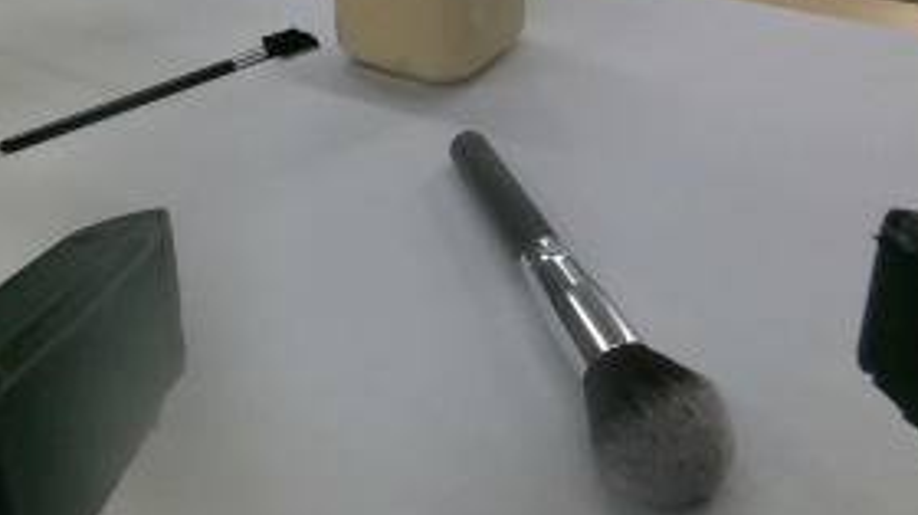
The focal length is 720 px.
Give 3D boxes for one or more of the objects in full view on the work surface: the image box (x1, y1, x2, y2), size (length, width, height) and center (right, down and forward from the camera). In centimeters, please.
1. makeup brush: [449, 131, 731, 508]; [15.7, 2.7, 2.9]; [2.6, 0.5, 22.3] cm

